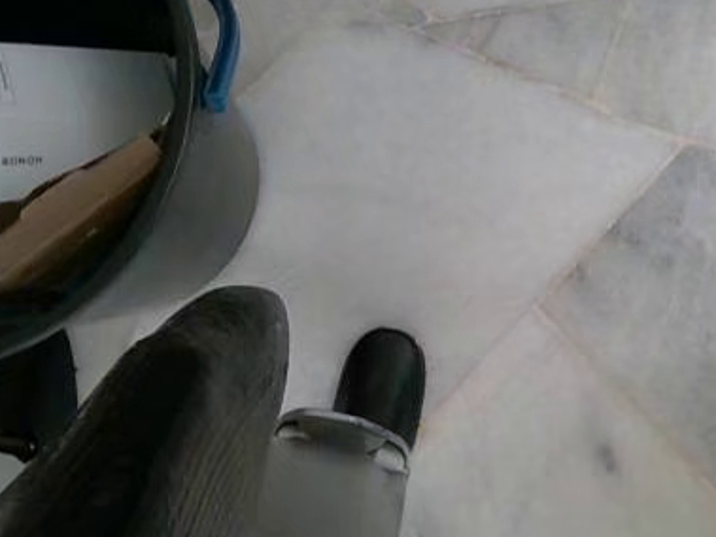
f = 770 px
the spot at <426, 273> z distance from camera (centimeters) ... 65
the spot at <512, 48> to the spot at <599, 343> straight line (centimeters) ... 26
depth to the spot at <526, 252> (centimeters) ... 64
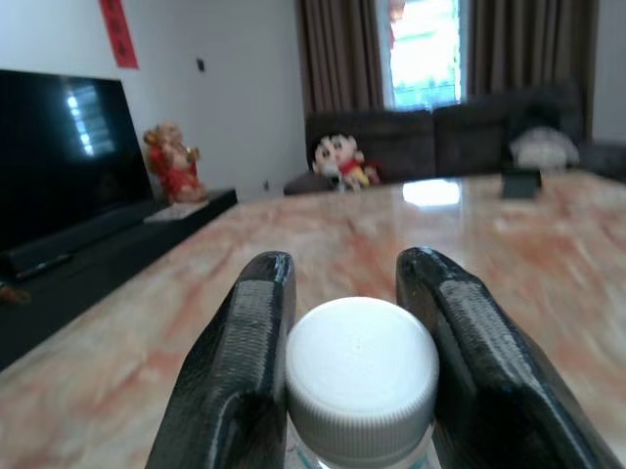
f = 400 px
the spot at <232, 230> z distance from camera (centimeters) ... 86
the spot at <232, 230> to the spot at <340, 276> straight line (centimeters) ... 39
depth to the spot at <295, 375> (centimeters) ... 7
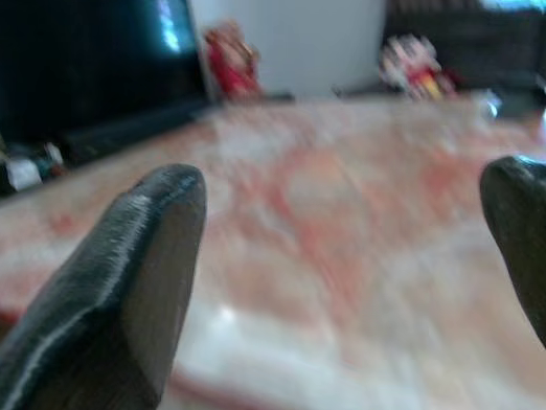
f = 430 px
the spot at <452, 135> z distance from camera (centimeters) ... 66
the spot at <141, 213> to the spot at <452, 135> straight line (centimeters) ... 67
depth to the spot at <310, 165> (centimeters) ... 61
